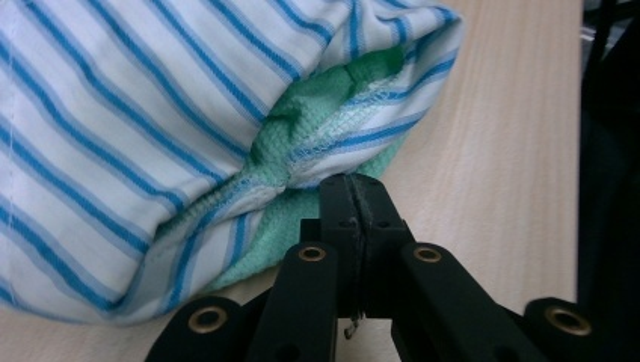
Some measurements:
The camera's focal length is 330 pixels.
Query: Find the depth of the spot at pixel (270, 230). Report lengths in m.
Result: 0.091 meters
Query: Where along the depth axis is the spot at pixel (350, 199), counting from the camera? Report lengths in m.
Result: 0.086 meters
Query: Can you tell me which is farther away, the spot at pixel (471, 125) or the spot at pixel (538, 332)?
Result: The spot at pixel (471, 125)
